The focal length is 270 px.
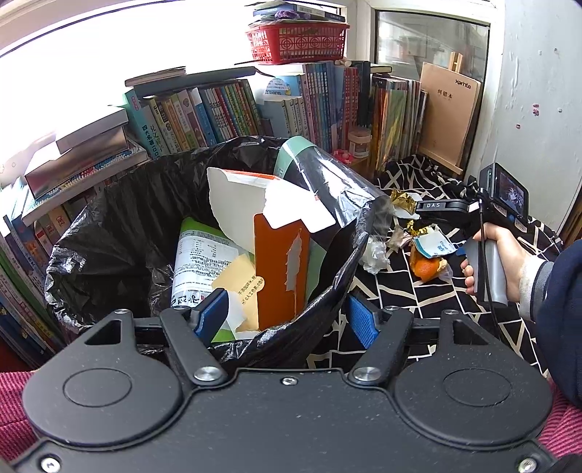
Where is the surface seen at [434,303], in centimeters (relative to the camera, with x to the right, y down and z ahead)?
(23.3, 11.8, 37.9)

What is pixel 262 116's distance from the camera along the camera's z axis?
0.467 meters

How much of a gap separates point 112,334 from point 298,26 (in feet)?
1.759

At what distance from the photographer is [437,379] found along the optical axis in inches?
2.06

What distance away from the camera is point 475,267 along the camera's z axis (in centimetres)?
27.7

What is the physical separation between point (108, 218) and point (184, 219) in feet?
0.317

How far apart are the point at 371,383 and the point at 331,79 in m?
0.573

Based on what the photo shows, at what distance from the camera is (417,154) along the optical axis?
695 millimetres

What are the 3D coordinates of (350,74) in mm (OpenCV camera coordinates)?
(136, -342, 524)

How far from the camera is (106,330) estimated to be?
0.243 feet

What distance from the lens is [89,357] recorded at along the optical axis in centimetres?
5.5

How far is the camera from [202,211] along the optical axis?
320 millimetres

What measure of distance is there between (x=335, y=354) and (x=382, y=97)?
0.539 meters

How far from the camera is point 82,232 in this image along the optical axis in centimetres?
20.2

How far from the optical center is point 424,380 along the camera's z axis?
5.3cm

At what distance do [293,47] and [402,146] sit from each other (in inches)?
15.66

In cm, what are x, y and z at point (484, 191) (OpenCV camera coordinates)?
(23.0, -4.5, 25.8)

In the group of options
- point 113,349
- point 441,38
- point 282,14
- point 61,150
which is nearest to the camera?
point 113,349

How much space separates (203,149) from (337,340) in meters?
0.291

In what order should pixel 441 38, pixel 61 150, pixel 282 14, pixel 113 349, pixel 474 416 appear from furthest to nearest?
pixel 441 38, pixel 282 14, pixel 61 150, pixel 113 349, pixel 474 416

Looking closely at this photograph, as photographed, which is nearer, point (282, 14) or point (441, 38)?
point (282, 14)

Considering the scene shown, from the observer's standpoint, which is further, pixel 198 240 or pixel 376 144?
pixel 376 144
